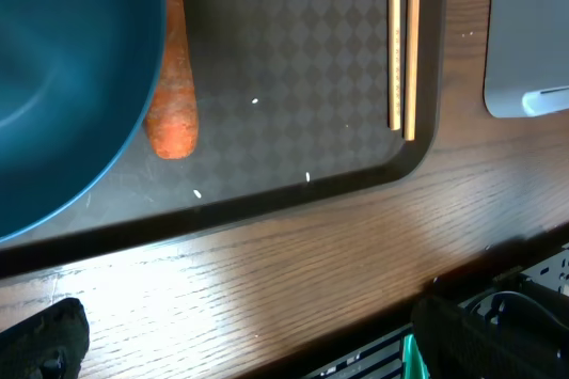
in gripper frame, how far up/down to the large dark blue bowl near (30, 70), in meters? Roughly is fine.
0.05m up
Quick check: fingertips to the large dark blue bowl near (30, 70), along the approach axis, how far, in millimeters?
roughly 107mm
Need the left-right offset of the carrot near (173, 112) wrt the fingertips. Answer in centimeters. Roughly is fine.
4cm to the left
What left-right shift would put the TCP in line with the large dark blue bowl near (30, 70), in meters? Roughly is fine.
0.11m to the left
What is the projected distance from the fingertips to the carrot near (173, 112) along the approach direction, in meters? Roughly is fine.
roughly 0.10m
